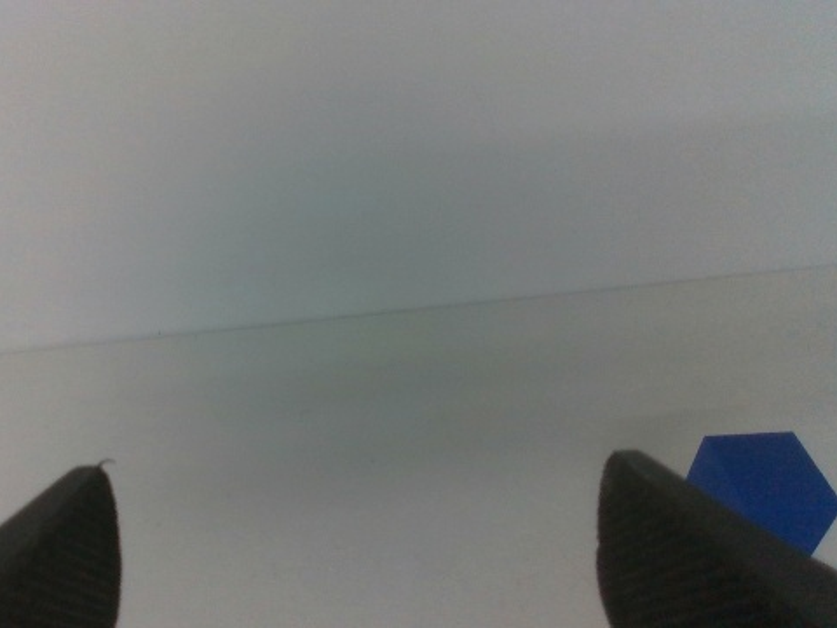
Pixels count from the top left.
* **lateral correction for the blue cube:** right
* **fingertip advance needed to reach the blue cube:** 25 cm
